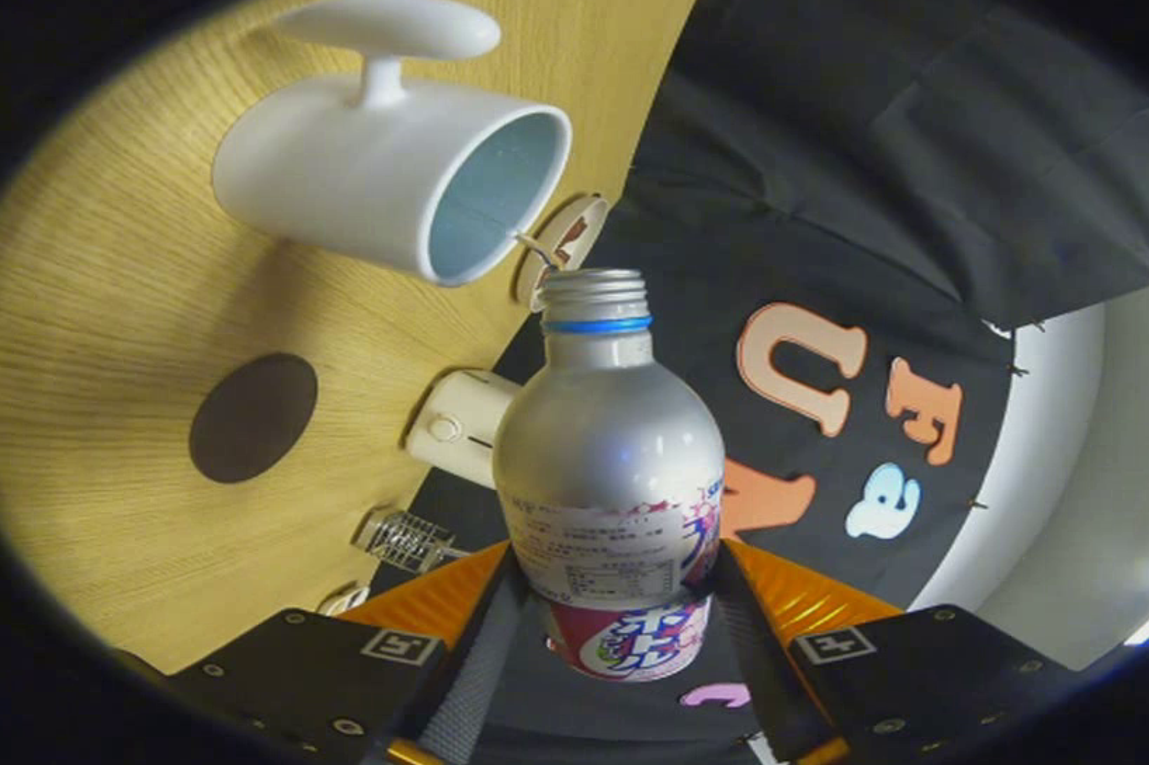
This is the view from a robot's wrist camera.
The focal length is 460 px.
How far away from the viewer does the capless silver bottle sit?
approximately 9.9 cm
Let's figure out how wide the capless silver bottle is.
approximately 5.8 cm
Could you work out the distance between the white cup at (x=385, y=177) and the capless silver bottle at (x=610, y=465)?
approximately 9.2 cm
